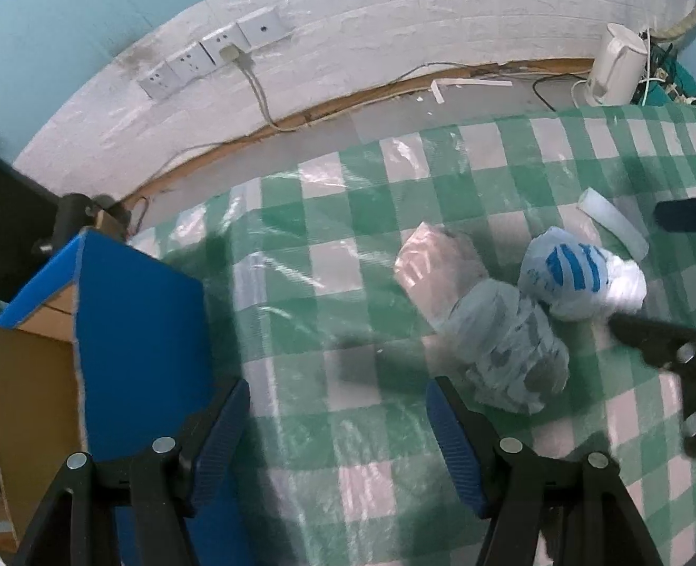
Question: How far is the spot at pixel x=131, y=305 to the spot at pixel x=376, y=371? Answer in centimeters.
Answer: 14.6

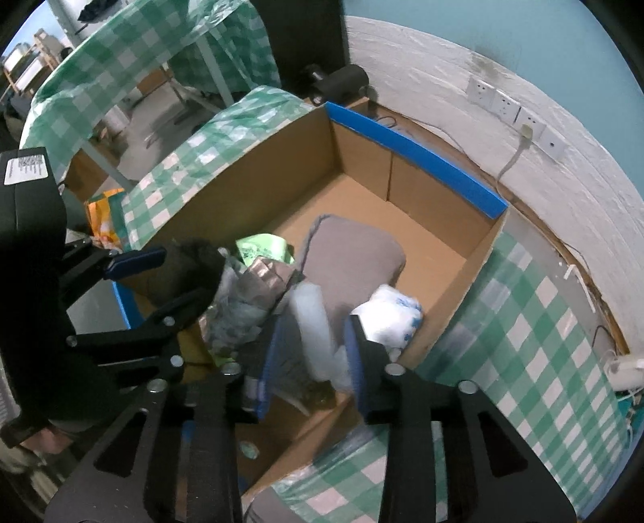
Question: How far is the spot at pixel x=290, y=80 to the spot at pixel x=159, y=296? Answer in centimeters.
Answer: 86.3

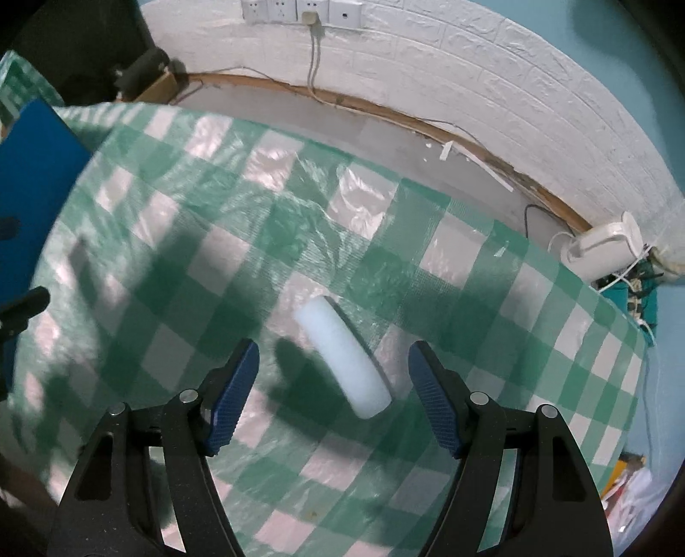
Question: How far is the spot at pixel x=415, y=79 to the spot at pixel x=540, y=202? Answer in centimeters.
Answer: 49.2

